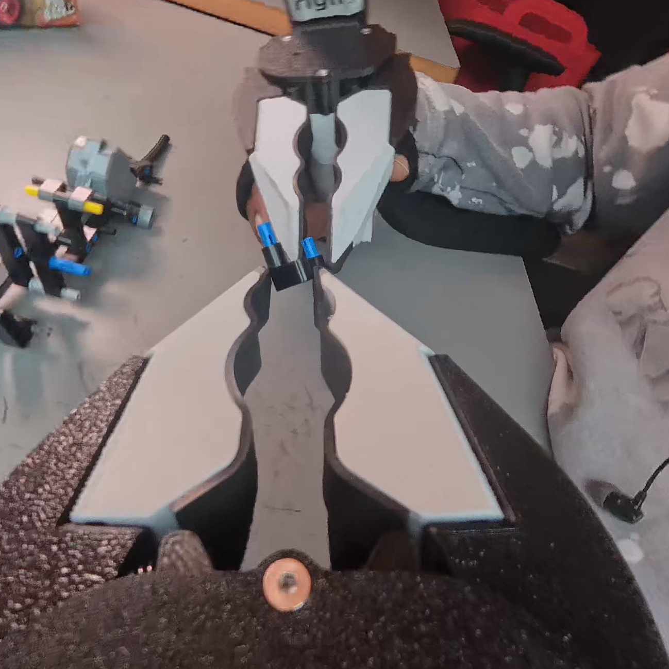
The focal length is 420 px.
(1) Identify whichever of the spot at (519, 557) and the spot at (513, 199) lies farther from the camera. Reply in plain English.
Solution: It would be the spot at (513, 199).
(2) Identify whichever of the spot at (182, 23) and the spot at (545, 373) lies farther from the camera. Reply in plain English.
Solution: It would be the spot at (182, 23).
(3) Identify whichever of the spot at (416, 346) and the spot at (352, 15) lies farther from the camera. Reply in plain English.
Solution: It would be the spot at (352, 15).
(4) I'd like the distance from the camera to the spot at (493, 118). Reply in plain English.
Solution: About 33.5 cm from the camera.
